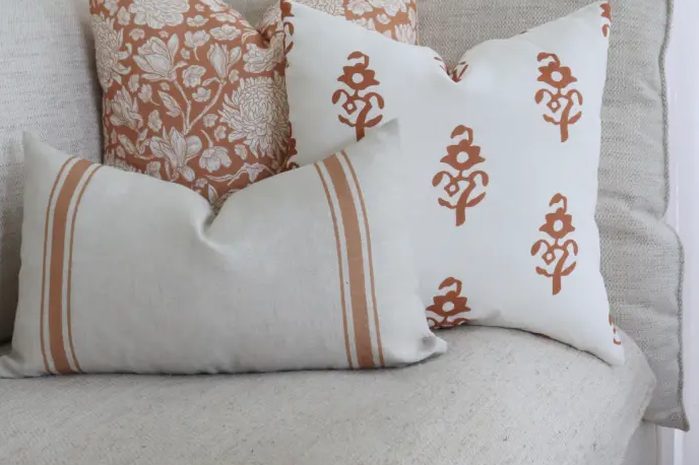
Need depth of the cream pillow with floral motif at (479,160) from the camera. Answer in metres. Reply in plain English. The z-distance from the camera to the cream pillow with floral motif at (479,160) is 2.167 metres.
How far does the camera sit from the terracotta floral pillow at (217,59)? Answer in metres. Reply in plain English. The distance from the camera to the terracotta floral pillow at (217,59) is 2.256 metres.
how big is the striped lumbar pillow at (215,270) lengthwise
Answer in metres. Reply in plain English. Judging from the image, the striped lumbar pillow at (215,270) is about 0.522 metres long.
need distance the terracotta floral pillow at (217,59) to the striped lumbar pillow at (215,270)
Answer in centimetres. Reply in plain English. The distance from the terracotta floral pillow at (217,59) to the striped lumbar pillow at (215,270) is 38.1 centimetres.
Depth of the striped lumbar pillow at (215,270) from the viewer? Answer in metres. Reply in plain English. The z-distance from the camera to the striped lumbar pillow at (215,270) is 2.013 metres.
